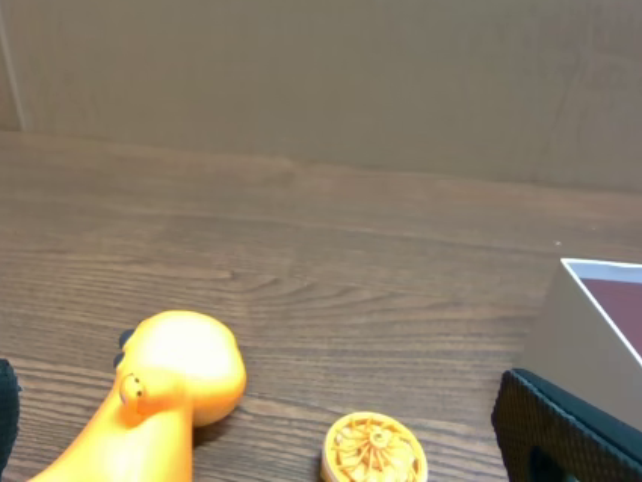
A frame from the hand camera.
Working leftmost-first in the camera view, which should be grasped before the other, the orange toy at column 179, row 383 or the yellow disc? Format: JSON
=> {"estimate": "the orange toy"}
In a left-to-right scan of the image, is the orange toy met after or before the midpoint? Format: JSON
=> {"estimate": "before"}
